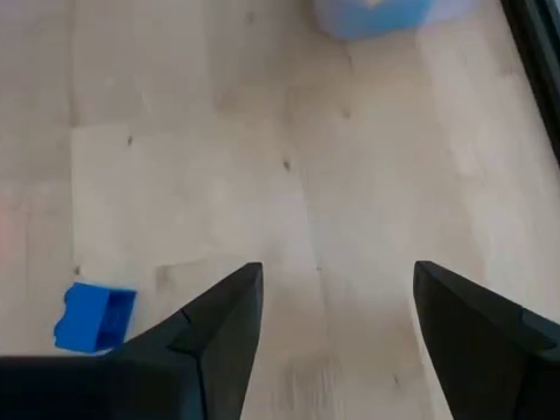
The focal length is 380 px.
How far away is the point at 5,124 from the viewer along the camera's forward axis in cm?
25.5

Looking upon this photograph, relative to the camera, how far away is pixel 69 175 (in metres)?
0.243

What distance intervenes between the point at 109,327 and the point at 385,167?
0.180 m

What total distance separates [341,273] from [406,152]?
0.285 feet

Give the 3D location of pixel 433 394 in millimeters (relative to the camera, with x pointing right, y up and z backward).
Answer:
(83, -100, -198)

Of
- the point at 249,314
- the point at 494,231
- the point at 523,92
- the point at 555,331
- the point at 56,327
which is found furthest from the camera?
the point at 523,92

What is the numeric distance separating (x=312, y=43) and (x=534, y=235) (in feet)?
0.616

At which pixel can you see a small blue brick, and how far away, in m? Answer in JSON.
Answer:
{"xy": [95, 317], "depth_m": 0.189}

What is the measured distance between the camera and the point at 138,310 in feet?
0.721

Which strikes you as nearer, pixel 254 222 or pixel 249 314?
pixel 249 314

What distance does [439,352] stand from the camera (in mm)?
88

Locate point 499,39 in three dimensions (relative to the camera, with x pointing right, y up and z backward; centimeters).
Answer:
(15.1, 11.8, -25.0)

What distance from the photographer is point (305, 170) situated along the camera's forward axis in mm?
235

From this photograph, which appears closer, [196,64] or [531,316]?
[531,316]

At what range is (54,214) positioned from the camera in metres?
0.238

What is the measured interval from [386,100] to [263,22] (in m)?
0.103

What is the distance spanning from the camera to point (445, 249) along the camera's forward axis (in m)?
0.217

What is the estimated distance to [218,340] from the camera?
69 mm
